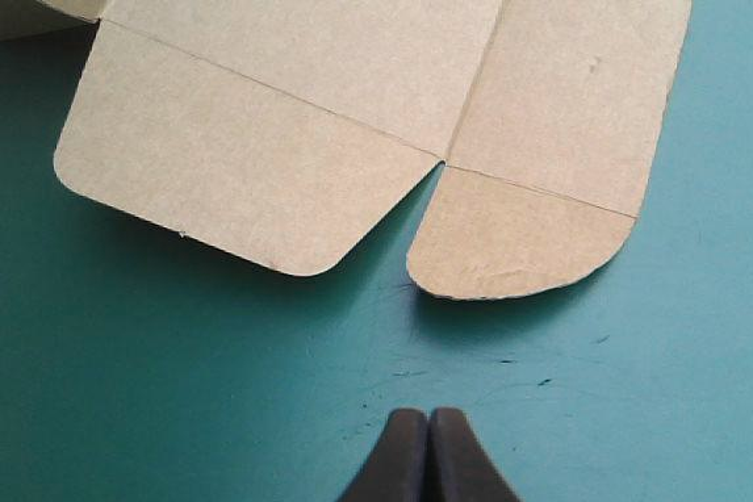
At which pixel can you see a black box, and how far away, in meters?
not in view
